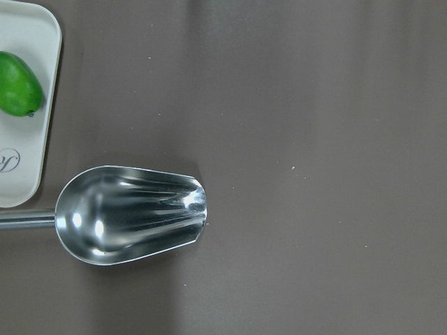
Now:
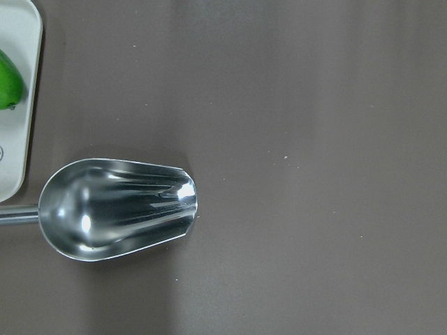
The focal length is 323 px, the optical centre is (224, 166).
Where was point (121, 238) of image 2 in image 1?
[133, 243]
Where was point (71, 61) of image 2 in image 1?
[88, 71]
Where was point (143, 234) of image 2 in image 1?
[154, 239]
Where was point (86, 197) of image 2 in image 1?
[99, 203]
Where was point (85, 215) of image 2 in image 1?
[98, 220]
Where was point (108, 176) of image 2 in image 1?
[122, 183]
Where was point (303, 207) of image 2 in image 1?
[309, 216]
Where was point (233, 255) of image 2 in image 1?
[240, 262]
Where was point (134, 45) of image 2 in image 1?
[149, 57]
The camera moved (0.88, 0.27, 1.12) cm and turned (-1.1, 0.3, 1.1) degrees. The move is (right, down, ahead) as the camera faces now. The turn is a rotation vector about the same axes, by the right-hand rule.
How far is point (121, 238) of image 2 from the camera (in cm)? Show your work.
In image 1: (133, 243)
Lens distortion: small
Without the rotation = (133, 243) rotated by (1.1, -0.3, -1.1) degrees = (133, 238)
Shift in x = 133 - 121 = 12 px
Pixels from centre = 133 - 224 = -91 px
Depth = (focal length · move right - pixels from centre · move ahead) / shift = (323 · 0.88 - (-91) · 1.12) / 12 = (284.24 - (-101.92)) / 12 = 386.16 / 12 = 32.2 cm
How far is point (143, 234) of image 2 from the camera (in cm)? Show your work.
In image 1: (154, 239)
Lens distortion: small
Without the rotation = (154, 239) rotated by (1.1, -0.3, -1.1) degrees = (154, 234)
Shift in x = 154 - 143 = 11 px
Pixels from centre = 154 - 224 = -70 px
Depth = (focal length · move right - pixels from centre · move ahead) / shift = (323 · 0.88 - (-70) · 1.12) / 11 = (284.24 - (-78.4)) / 11 = 362.64 / 11 = 33.0 cm
